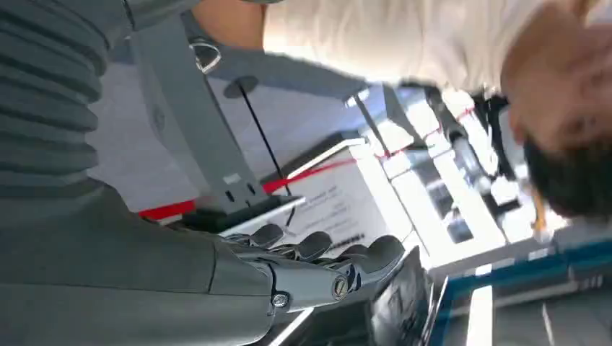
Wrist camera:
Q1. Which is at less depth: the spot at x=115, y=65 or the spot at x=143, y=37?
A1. the spot at x=143, y=37

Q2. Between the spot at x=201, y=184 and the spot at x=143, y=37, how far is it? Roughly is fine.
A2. 65 centimeters

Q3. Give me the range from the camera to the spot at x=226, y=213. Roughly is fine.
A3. 106 centimeters

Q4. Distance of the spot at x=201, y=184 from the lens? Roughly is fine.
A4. 110 centimeters

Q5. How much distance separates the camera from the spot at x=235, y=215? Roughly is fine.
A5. 107 centimeters

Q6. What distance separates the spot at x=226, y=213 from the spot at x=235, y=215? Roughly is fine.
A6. 3 centimeters

